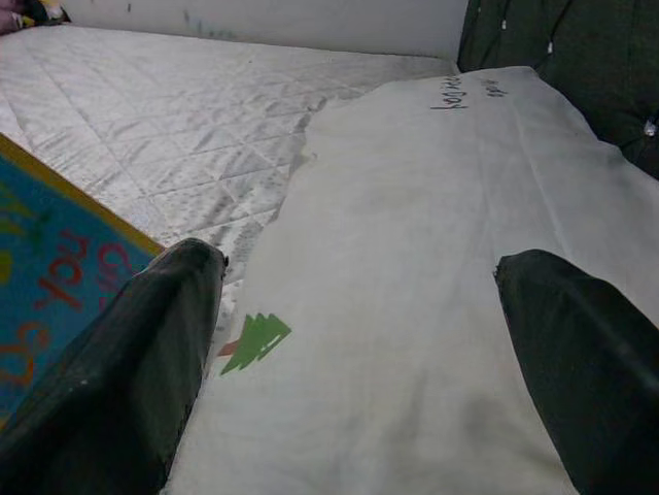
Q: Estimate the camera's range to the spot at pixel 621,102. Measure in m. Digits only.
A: 0.406
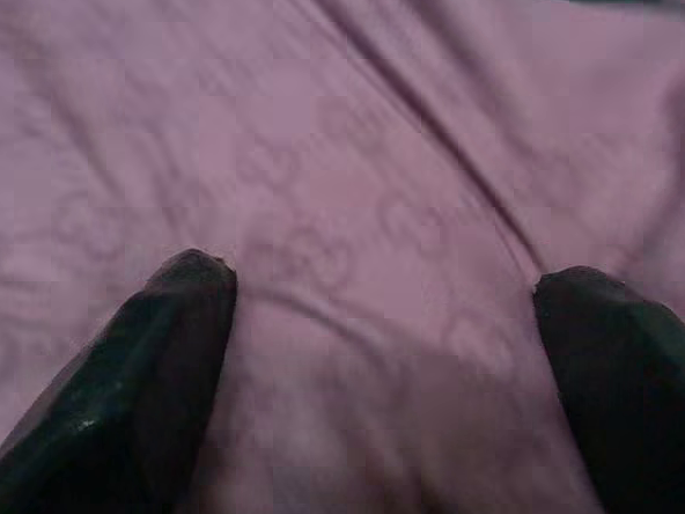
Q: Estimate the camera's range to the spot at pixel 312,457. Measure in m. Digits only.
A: 0.083
